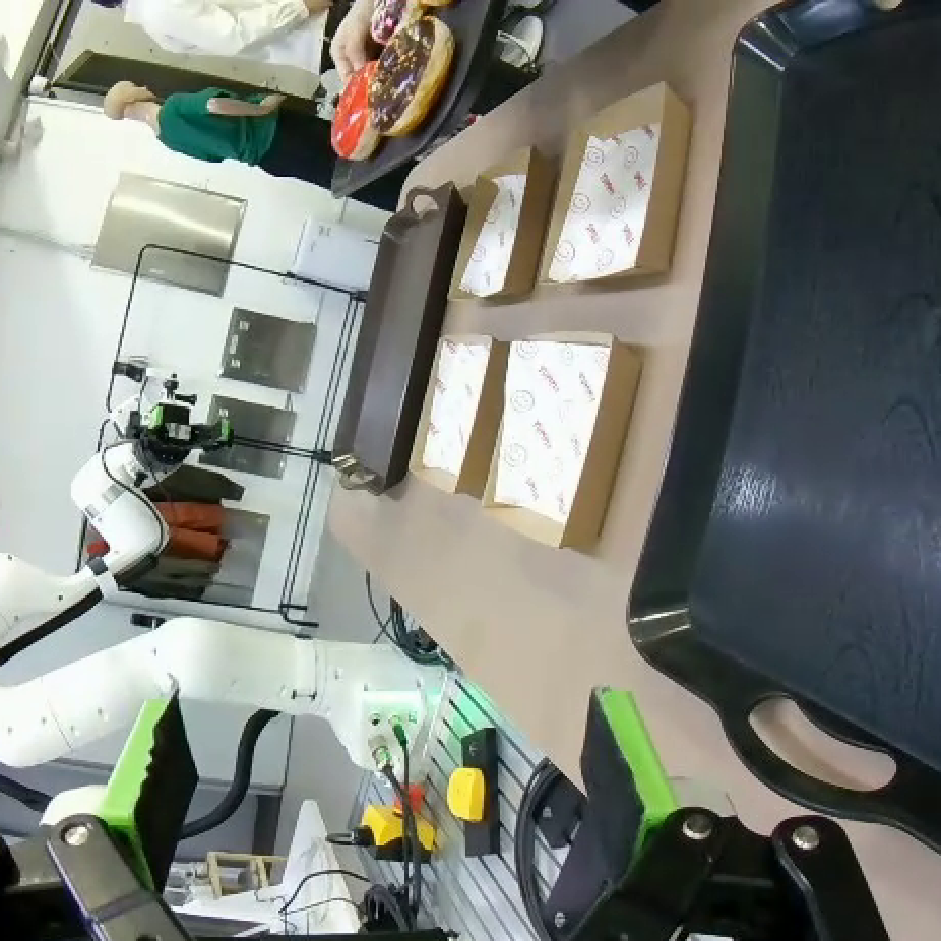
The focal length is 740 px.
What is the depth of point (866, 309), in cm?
28.1
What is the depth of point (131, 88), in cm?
259.4
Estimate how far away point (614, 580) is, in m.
0.45
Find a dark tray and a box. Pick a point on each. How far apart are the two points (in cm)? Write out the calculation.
Dark tray: pixel (419, 309), depth ≈ 89.0 cm
Box: pixel (614, 222), depth ≈ 48.2 cm
Offset in the image plane ≈ 12.4 cm
Depth offset = 89.0 − 48.2 = 40.8 cm
Distance = √(offset in the image plane² + depth offset²) = √(12.4² + 40.8²) = 42.6 cm
